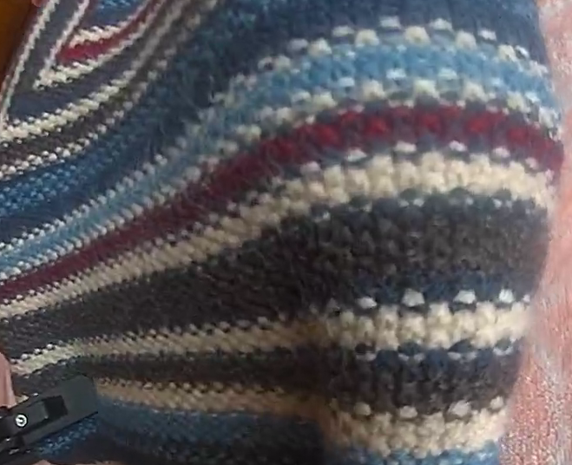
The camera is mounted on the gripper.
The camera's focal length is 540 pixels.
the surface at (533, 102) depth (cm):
8.7
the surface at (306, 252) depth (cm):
9.0
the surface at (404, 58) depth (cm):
8.7
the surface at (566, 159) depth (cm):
12.4
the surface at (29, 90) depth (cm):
22.6
